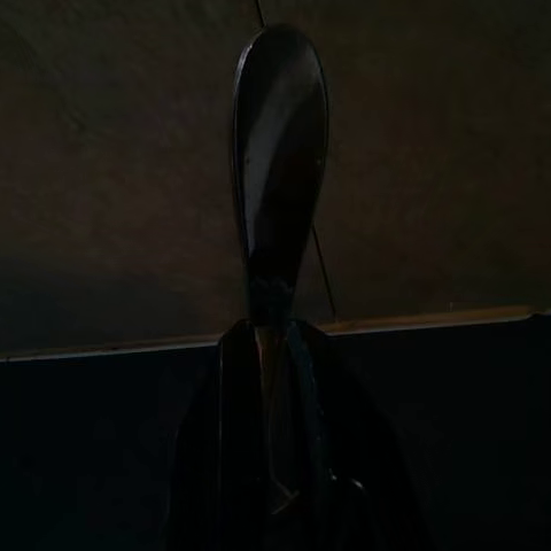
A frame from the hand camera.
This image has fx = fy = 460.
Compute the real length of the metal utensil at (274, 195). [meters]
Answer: 0.07 m
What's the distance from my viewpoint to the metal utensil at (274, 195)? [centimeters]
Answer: 10 cm
